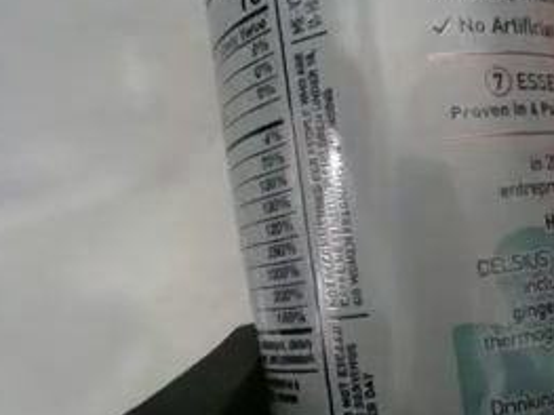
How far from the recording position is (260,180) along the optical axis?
0.282 feet

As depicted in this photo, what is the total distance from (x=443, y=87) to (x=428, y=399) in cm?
3.4

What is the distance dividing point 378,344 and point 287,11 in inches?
1.57

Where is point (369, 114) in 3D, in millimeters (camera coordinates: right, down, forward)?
(10, -10, 75)

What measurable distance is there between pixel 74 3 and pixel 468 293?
0.140 m

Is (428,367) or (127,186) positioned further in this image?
(127,186)

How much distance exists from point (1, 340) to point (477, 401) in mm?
120

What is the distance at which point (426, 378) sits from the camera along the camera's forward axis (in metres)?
0.071

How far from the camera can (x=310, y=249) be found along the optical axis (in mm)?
79

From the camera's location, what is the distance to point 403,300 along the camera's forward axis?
7.2cm

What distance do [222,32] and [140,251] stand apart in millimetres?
79

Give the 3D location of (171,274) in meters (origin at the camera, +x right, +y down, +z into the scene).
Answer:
(-0.023, 0.015, 0.158)

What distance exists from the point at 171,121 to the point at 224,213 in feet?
0.086

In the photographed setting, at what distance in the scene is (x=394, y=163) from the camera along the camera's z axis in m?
0.074

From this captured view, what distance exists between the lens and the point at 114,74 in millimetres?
171

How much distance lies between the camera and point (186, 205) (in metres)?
0.162

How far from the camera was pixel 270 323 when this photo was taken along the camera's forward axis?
0.282 ft

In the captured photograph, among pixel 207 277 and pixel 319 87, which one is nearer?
pixel 319 87

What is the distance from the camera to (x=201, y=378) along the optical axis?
86 mm

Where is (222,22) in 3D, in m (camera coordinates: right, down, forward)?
(-0.007, -0.024, 0.092)
